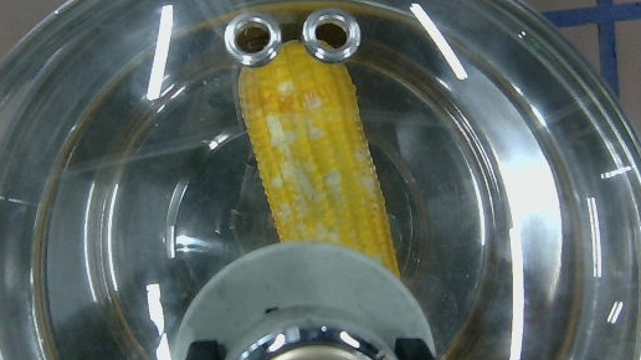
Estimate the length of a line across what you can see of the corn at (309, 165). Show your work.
Real size ≈ 4.6 cm
Edges: (262, 178), (368, 151)
Apparent size = √((368 - 262)² + (178 - 151)²) = 109 px
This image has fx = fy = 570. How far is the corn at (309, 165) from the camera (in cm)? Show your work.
Depth = focal length · real size / apparent size = 570 · 4.6 / 109 = 24.1 cm
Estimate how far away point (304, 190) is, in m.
0.238
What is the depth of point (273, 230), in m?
0.272
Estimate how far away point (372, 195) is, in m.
0.244
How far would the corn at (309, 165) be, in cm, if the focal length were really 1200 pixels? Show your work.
Depth = focal length · real size / apparent size = 1200 · 4.6 / 109 = 50.6 cm
